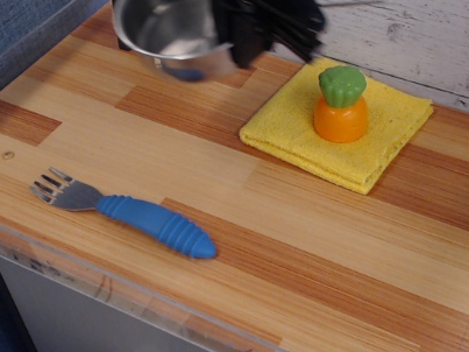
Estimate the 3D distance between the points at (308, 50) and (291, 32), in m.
0.015
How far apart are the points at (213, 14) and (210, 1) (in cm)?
0.9
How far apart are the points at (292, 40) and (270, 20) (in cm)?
1.7
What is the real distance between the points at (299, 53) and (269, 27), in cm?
2.3
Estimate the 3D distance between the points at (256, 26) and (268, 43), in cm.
4.7
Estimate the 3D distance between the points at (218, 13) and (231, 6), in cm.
1.0
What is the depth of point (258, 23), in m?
0.382
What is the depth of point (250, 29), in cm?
38.8
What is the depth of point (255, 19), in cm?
38.2
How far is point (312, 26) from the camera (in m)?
0.364
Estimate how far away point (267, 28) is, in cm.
39.4
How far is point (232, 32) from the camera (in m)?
0.420
